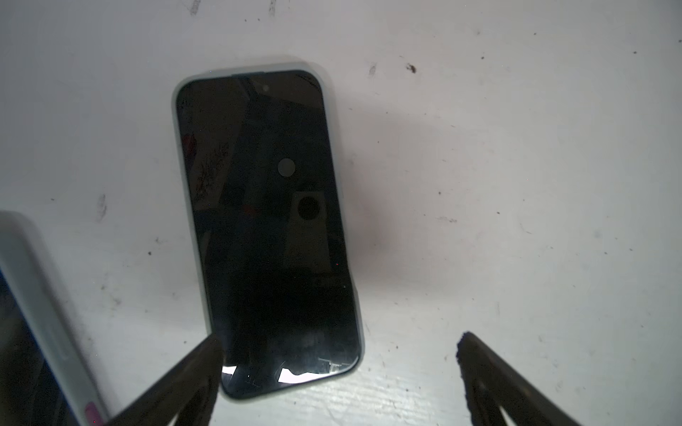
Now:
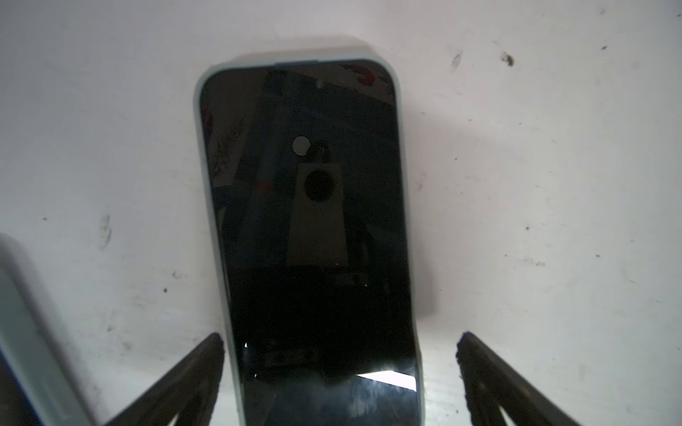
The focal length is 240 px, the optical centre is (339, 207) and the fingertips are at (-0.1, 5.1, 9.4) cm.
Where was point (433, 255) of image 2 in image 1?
[365, 216]
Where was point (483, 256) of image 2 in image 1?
[407, 216]
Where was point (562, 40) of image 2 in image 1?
[451, 53]
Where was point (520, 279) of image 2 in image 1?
[438, 234]
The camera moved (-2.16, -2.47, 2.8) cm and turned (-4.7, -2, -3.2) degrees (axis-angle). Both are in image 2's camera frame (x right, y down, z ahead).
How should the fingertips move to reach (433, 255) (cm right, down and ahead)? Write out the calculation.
In image 1: (365, 216)
Lens distortion: small
Without the rotation = (365, 216) rotated by (4.7, 2, 3.2) degrees = (374, 198)
Disparity in x = 374 - 433 = -59 px
Pixels from centre = 374 - 339 = 35 px
Depth = (focal length * move right - pixels from centre * move ahead) / disparity = (240 * (-2.16) - 35 * 2.8) / (-59) = (-518.4 - 98) / (-59) = -616.4 / (-59) = 10.4 cm
Right of the camera ≈ 4.1 cm
Down from the camera ≈ 1.9 cm
From the fingertips = (right, down, depth) - fingertips = (4.1, 1.9, 10.4) - (-0.1, 5.1, 9.4) = (4.2, -3.2, 1.0) cm
If I closed now, would that point be between the fingertips? no
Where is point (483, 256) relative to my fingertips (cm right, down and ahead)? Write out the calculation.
In image 1: (407, 216)
Lens distortion: small
Without the rotation = (407, 216) rotated by (4.7, 2, 3.2) degrees = (416, 200)
Disparity in x = 416 - 483 = -67 px
Pixels from centre = 416 - 339 = 77 px
Depth = (focal length * move right - pixels from centre * move ahead) / disparity = (240 * (-2.16) - 77 * 2.8) / (-67) = (-518.4 - 215.6) / (-67) = -734 / (-67) = 11.0 cm
Right of the camera = (x - centre x) * depth / focal length = (483 - 339) * 11.0 / 240 = 6.6 cm
Down from the camera = (y - centre y) * depth / focal length = (256 - 207) * 11.0 / 240 = 2.2 cm
From the fingertips = (right, down, depth) - fingertips = (6.6, 2.2, 11.0) - (-0.1, 5.1, 9.4) = (6.7, -2.9, 1.6) cm
If I closed now, would that point be between the fingertips? no
